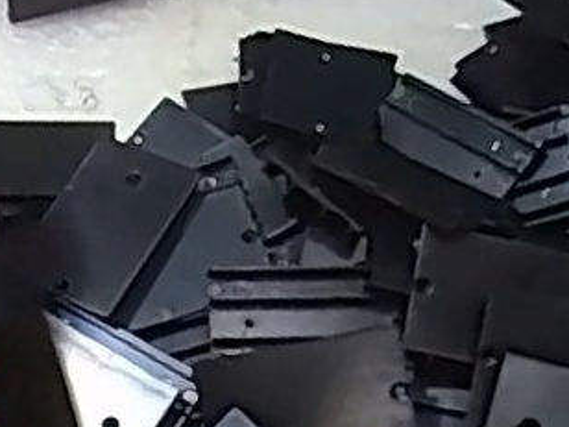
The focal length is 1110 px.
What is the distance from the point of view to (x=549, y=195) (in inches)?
13.58

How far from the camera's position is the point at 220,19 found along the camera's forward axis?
42.6 cm

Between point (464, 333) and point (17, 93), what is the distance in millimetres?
175

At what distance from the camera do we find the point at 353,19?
0.445 metres

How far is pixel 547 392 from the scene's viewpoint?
304mm

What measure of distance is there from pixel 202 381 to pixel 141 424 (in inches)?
0.82

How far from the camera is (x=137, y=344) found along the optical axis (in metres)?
0.309

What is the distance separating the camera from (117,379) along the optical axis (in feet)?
0.976

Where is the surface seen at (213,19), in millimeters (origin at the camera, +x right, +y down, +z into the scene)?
(-28, -74, 425)

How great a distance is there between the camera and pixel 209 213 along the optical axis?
335 millimetres

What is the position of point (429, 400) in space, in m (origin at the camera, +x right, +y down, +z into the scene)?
(0.040, 0.053, 0.323)

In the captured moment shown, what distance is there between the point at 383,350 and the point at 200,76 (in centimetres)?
14.8

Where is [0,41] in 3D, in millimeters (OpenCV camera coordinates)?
(-104, -63, 400)

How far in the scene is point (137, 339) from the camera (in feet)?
1.016

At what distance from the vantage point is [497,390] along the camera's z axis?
1.012 ft
